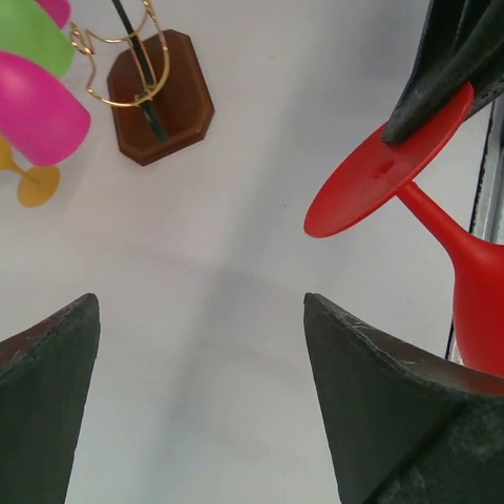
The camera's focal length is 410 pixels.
1. The stem located at <454, 238>, left of the hand or right of it?
right
2. How far ahead of your fingertips is the stem located at <454, 238>, counting only the way the gripper faces in cm?
2.3
